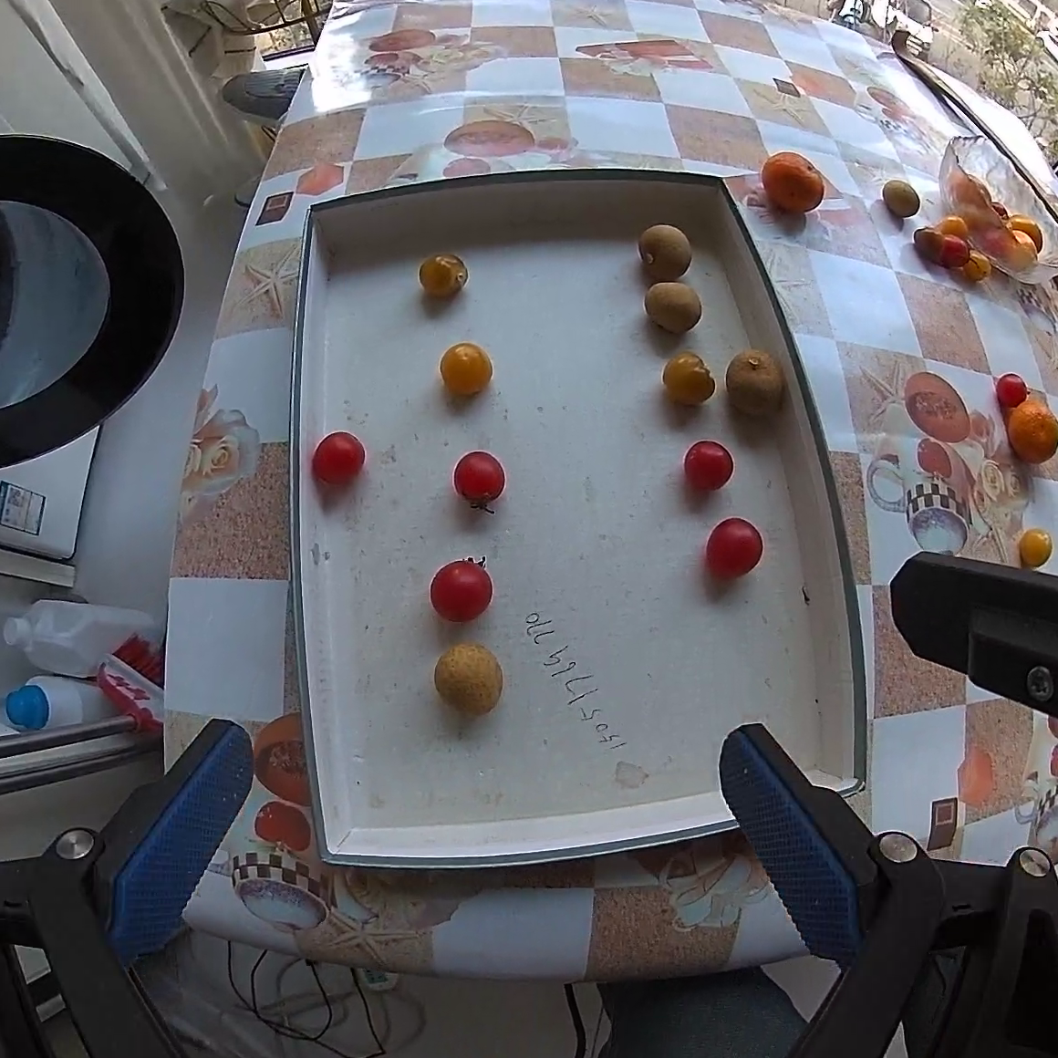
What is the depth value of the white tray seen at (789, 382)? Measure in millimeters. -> 206
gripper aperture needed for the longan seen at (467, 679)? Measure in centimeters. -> 2.7
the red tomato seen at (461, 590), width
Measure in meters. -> 0.023
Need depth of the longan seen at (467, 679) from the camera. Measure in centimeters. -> 19.4
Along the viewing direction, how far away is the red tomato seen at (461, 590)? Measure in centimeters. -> 20.4
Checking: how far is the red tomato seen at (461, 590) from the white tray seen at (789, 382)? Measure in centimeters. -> 16.3
